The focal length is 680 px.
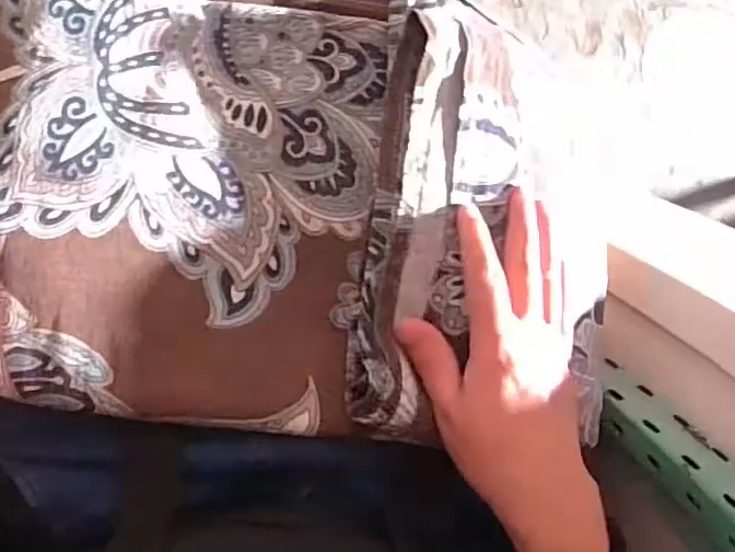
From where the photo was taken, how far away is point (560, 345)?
381 mm

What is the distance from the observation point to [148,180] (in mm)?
338

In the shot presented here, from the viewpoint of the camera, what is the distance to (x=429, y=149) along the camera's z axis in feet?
1.212

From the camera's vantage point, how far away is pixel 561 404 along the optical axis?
14.16 inches

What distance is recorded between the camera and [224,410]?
13.41 inches

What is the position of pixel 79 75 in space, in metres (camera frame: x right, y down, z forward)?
(-0.149, -0.109, 0.324)

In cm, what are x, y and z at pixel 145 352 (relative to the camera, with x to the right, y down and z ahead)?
(-11.5, 4.0, 33.6)

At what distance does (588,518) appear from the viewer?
0.346m

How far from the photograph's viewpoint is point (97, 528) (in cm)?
33.6

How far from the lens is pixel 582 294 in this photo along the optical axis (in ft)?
1.532

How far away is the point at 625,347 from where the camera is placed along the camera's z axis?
568mm
